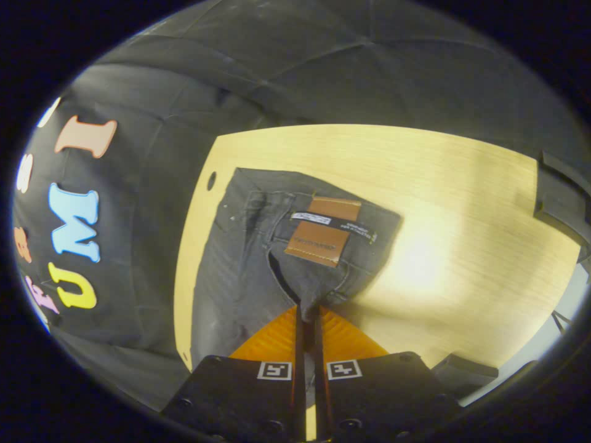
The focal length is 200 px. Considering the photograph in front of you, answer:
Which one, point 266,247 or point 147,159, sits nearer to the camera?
point 266,247

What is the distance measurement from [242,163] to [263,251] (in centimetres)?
23.5

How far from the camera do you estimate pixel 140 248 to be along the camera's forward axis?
2.005ft

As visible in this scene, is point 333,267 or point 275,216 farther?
point 275,216

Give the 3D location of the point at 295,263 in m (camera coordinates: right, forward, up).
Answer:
(0.000, 0.183, -0.045)

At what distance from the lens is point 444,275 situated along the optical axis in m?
0.11

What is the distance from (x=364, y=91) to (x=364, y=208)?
1.351ft

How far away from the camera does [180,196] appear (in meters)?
0.66

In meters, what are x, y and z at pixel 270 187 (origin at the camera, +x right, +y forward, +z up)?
(-0.034, 0.263, 0.053)

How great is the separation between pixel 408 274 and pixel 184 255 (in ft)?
2.05

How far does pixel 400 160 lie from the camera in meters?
0.16

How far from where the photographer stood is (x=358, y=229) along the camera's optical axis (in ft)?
0.51

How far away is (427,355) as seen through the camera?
9.7 cm

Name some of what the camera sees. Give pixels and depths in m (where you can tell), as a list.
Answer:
- black box (566, 200)
- waist (306, 227): 0.179 m

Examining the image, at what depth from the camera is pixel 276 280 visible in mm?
199

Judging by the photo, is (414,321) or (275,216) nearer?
(414,321)

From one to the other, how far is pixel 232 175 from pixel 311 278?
0.32 m

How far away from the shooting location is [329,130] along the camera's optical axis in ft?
0.73
